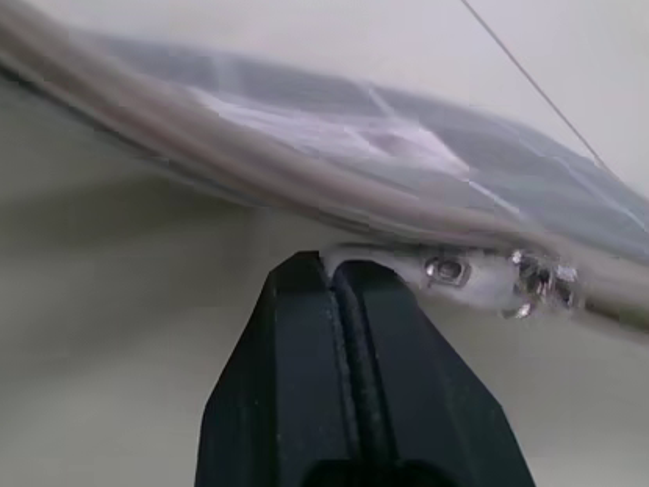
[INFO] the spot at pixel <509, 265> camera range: 8.4 cm
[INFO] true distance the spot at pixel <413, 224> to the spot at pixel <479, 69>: 17.8 cm
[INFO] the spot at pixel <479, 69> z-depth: 24.1 cm
